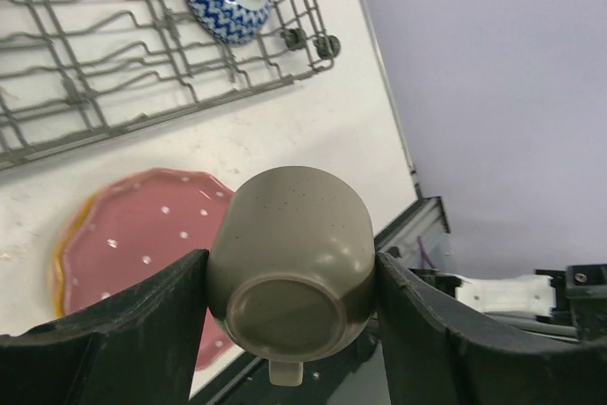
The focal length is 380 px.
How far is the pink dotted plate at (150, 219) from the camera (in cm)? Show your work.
Physical size: about 16.6 cm
Opposite edges: (52, 268), (223, 185)
Size in the image = sqrt((223 - 52)^2 + (268 - 185)^2) = 190 px
Distance from the camera = focal length * physical size / size in the image = 380 * 16.6 / 190 = 33.2 cm
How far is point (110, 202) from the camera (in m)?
0.327
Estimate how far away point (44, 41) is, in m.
0.344
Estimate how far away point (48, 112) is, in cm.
34.2
